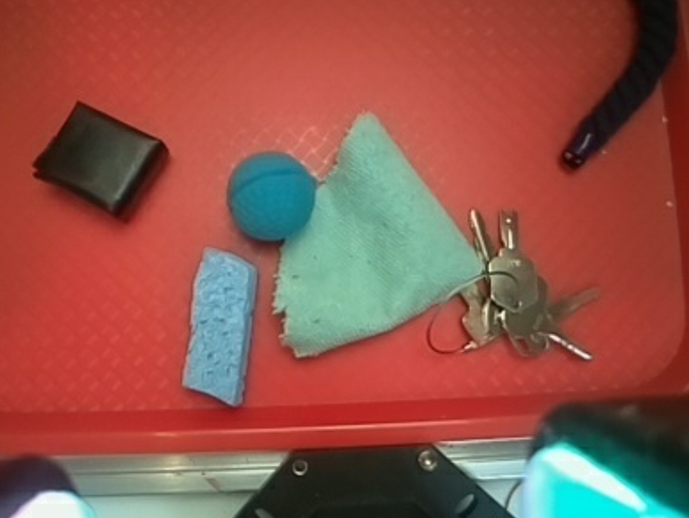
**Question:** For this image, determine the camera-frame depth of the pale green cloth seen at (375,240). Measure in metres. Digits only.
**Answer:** 0.277

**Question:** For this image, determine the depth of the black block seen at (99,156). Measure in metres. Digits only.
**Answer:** 0.270

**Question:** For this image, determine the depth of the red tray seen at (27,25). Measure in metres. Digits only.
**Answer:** 0.292

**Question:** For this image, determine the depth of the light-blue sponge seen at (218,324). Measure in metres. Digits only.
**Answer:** 0.266

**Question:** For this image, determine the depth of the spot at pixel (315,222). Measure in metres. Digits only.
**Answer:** 0.278

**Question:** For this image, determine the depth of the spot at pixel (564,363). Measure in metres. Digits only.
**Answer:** 0.294

